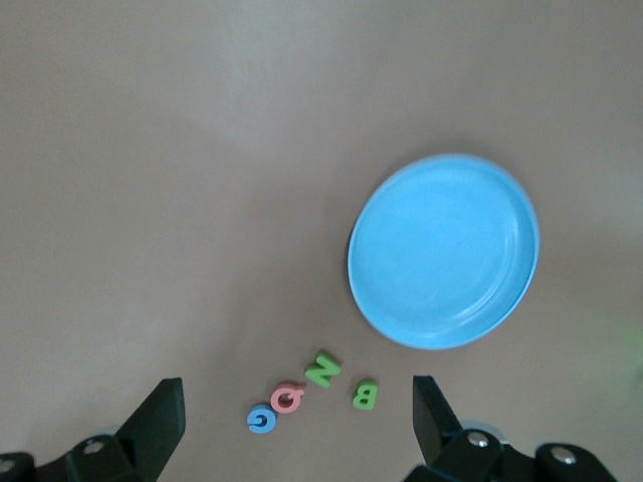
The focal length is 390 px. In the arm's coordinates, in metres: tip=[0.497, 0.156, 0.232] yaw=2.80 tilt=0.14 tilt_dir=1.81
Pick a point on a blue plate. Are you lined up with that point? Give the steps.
Blue plate: pixel (443, 248)
Spot straight below the gripper: (292, 247)
Offset right in the picture ~ 0.157 m
Offset up in the picture ~ -0.007 m
Picture right, in the arm's axes = (cos(yaw), sin(yaw)) = (cos(2.80), sin(2.80)) = (-0.942, 0.335)
Picture up, in the arm's axes = (-sin(yaw), cos(yaw)) = (-0.335, -0.942)
Move = offset right * picture right + offset up * picture up = 0.157 * (-0.942, 0.335) + (-0.007) * (-0.335, -0.942) = (-0.146, 0.059) m
Target = tip + move = (0.497, 0.156) + (-0.146, 0.059) = (0.351, 0.215) m
Distance to move = sqrt((-0.146)**2 + 0.059**2) = 0.157 m
Lined up (within 0.02 m)? 0.157 >= 0.02, so no
